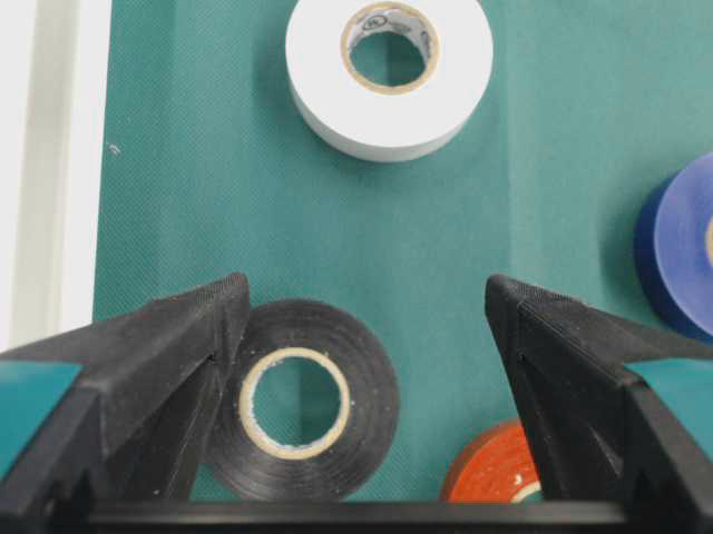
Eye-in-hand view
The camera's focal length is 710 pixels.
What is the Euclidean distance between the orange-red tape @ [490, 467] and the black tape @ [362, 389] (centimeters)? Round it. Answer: approximately 5 centimeters
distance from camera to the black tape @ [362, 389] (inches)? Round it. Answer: approximately 9 inches
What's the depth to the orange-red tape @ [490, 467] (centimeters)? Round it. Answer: approximately 24 centimeters
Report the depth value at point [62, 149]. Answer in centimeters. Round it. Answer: approximately 26 centimeters
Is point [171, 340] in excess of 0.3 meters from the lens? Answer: no
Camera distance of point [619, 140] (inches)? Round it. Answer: approximately 11 inches
